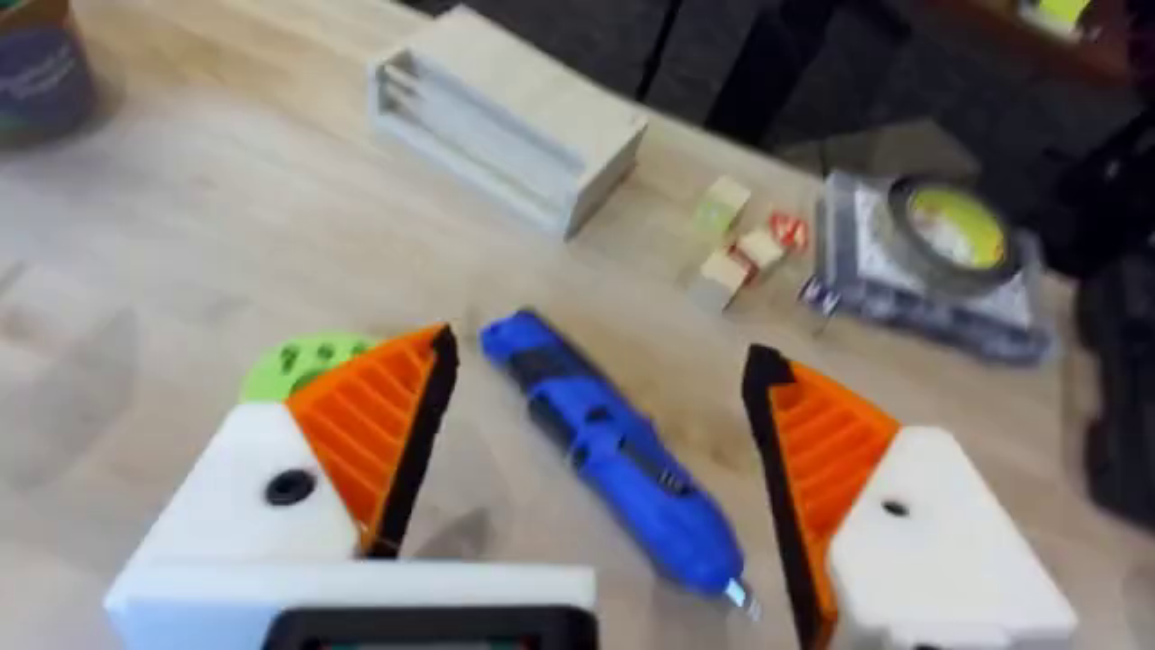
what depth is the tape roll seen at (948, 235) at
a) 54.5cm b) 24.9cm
a) 54.5cm
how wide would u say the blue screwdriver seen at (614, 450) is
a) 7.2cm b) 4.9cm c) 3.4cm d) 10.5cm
b) 4.9cm
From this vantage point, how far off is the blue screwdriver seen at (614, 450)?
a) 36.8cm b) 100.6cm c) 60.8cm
a) 36.8cm
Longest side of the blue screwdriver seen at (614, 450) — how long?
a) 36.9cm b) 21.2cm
b) 21.2cm
